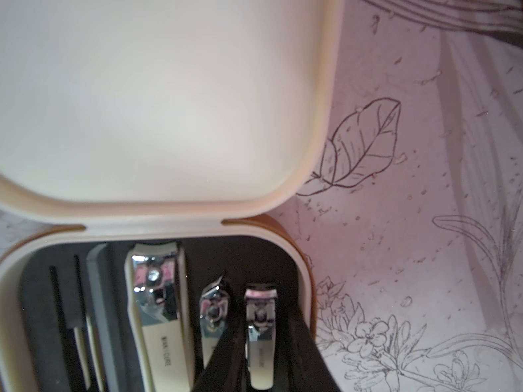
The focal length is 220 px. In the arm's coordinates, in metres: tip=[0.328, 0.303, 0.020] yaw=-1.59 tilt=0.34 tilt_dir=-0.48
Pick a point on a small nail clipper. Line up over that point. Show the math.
Small nail clipper: pixel (260, 338)
Where the gripper would land: (266, 320)
Gap right in the image ≈ -0.004 m
Gap up in the image ≈ 0.000 m
Image right, in the arm's axes = (cos(yaw), sin(yaw)) = (cos(-1.59), sin(-1.59)) = (-0.019, -1.000)
Image up, in the arm's axes = (-sin(yaw), cos(yaw)) = (1.000, -0.019)
Move = gap right * image right + gap up * image up = -0.004 * (-0.019, -1.000) + 0.000 * (1.000, -0.019) = (0.000, 0.004) m
Goal = tip + move = (0.328, 0.303) + (0.000, 0.004) = (0.328, 0.307) m
Length of the move = sqrt(0.000^2 + 0.004^2) = 0.004 m
Lined up before moving (within 0.02 m)? 0.004 < 0.02, so yes
